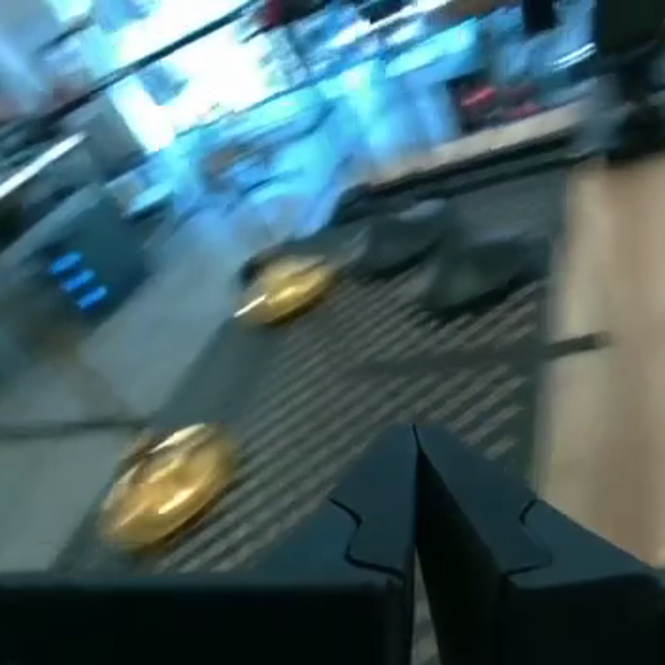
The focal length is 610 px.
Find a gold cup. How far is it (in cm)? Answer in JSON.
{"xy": [176, 471], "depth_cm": 27.8}
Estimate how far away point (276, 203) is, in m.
3.828
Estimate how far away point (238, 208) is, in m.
4.096
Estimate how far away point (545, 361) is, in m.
0.259
